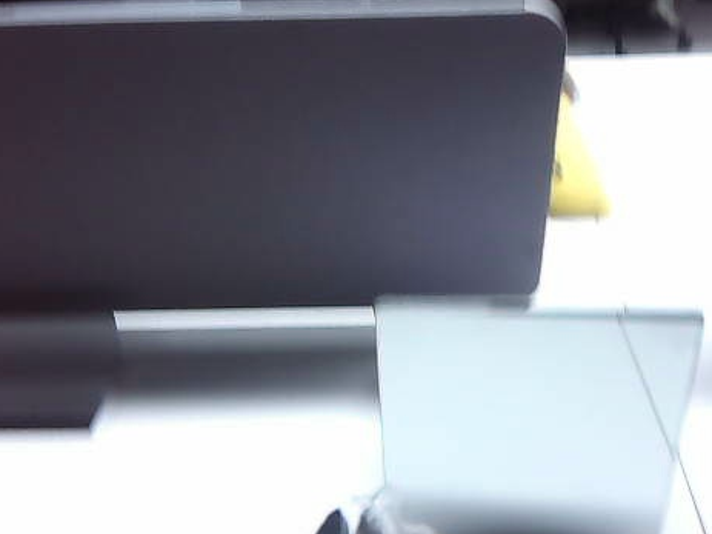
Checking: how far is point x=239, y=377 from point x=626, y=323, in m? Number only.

0.419

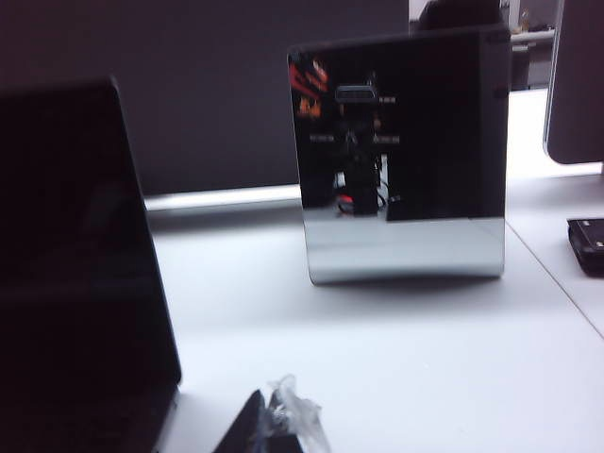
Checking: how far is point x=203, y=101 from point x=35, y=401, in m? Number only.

0.459

